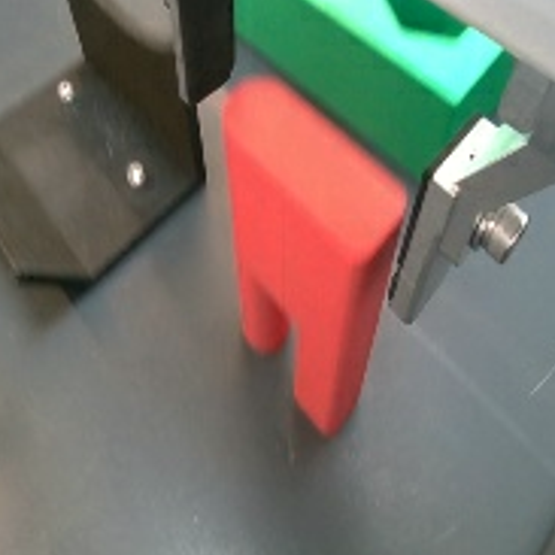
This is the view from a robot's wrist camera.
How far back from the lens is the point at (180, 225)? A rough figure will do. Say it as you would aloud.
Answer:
twenty-six centimetres
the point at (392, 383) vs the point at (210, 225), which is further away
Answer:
the point at (210, 225)
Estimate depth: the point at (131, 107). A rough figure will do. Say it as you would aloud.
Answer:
twenty-nine centimetres
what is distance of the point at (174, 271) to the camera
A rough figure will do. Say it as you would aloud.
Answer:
twenty-five centimetres
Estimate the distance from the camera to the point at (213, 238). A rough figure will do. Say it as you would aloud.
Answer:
twenty-six centimetres
